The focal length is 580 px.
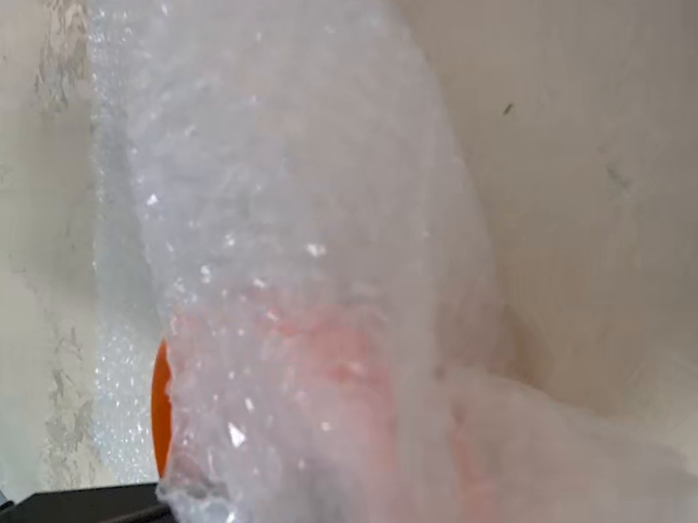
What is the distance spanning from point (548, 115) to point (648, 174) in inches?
0.98

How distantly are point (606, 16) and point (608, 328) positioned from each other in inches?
2.61

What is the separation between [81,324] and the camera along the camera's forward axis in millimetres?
348

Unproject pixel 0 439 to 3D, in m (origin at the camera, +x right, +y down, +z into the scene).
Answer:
(-0.327, 0.156, 0.506)

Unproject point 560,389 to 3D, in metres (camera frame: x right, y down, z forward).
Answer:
(0.051, 0.030, 0.160)

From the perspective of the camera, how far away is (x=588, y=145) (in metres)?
0.15

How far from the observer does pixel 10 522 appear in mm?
144

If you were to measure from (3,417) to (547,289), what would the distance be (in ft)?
1.67

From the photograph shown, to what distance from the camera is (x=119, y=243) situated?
11.82 inches

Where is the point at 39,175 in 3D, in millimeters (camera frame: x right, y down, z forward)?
(-207, -53, 360)

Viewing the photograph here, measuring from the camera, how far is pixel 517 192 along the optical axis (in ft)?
0.52

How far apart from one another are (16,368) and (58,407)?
84mm

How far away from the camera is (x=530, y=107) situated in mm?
154

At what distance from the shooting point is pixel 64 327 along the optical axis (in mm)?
367

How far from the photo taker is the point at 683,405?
0.14 meters

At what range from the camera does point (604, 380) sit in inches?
6.03
